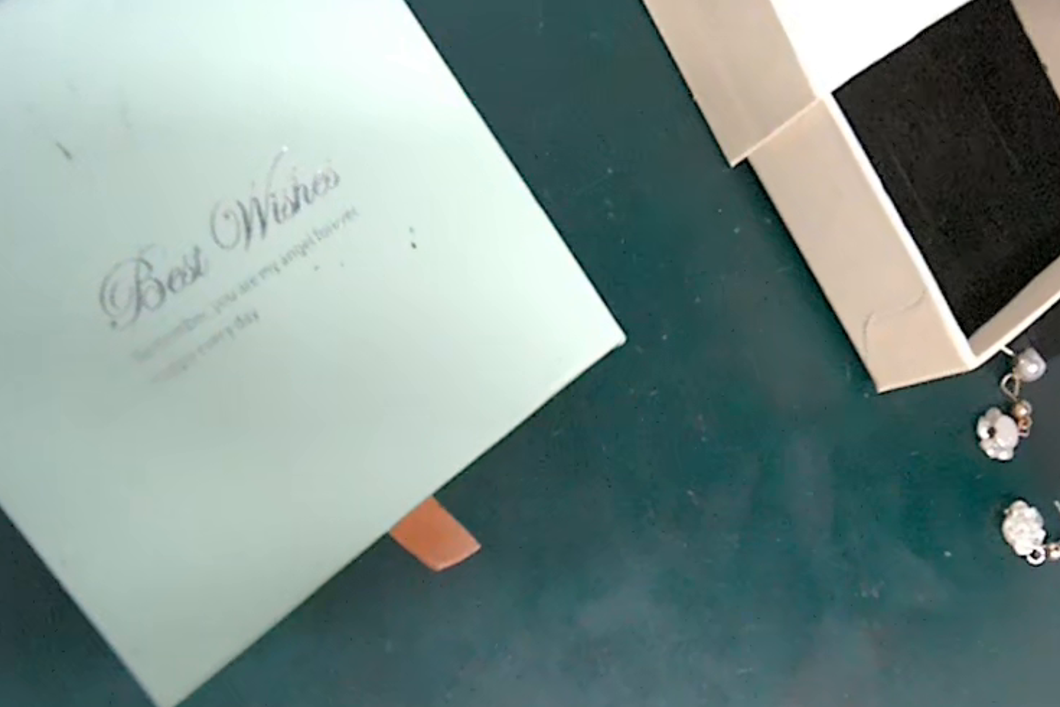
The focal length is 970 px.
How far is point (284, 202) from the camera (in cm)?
14.5
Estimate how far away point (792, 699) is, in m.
0.212
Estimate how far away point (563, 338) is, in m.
0.160
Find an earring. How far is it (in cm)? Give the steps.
Position in the image: (1004, 420)
Opposite edges: (990, 456), (1037, 352)
Span in pixels = sqrt((1037 - 990)**2 + (456 - 352)**2) = 114 px
Actual span ~ 2.8 cm
Distance = focal length * actual span / span in pixels = 970 * 2.8 / 114 = 23.8 cm
